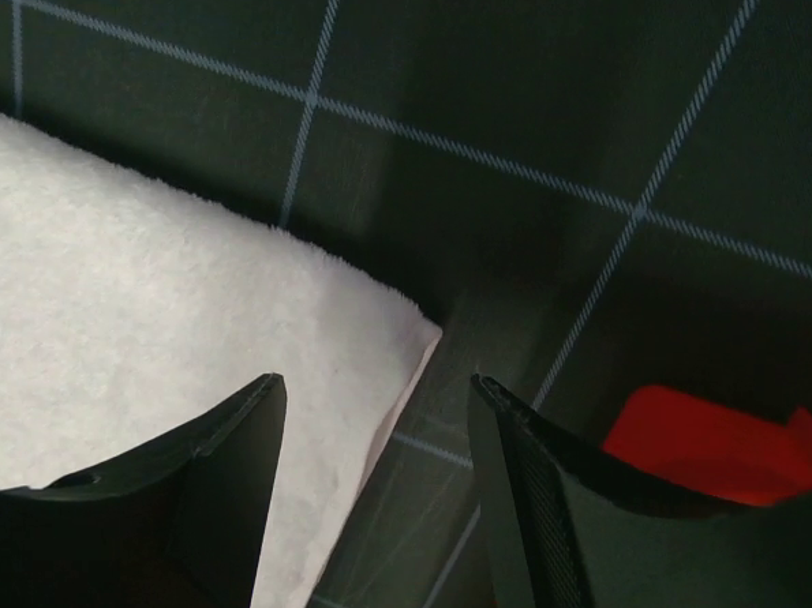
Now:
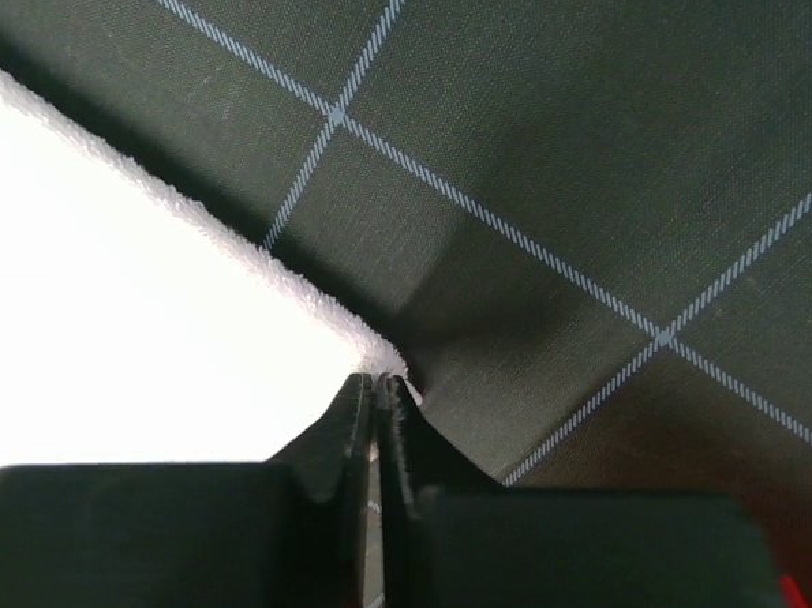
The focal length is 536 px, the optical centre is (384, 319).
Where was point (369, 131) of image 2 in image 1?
[341, 104]
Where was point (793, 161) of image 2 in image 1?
[697, 21]
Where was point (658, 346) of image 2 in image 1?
[636, 222]
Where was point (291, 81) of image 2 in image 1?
[270, 82]
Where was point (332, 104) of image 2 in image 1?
[306, 90]
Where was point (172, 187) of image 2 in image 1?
[194, 195]
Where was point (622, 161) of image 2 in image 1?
[552, 66]
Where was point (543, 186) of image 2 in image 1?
[493, 106]
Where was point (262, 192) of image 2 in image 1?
[267, 180]
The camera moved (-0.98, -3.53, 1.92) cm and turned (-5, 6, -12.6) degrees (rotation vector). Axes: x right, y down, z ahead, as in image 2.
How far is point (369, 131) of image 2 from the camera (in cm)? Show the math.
In image 1: (341, 104)
Lens distortion: small
Corrected for the turn = (341, 104) rotated by (5, -6, 12.6) degrees = (337, 35)
Shift in y = 35 − 131 = -96 px
Pixels from centre = 35 − 319 = -284 px
Depth = (focal length × move down − pixels from centre × move ahead) ÷ shift = (536 × (-3.53) − (-284) × 1.92) ÷ (-96) = (-1892.08 − (-545.28)) ÷ (-96) = -1346.8 ÷ (-96) = 14.0 cm
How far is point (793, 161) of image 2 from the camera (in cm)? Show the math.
In image 1: (697, 21)
Lens distortion: small
Corrected for the turn = (697, 21) rotated by (5, -6, 12.6) degrees = (699, 48)
Shift in y = 48 − 161 = -113 px
Pixels from centre = 48 − 319 = -271 px
Depth = (focal length × move down − pixels from centre × move ahead) ÷ shift = (536 × (-3.53) − (-271) × 1.92) ÷ (-113) = (-1892.08 − (-520.32)) ÷ (-113) = -1371.76 ÷ (-113) = 12.1 cm
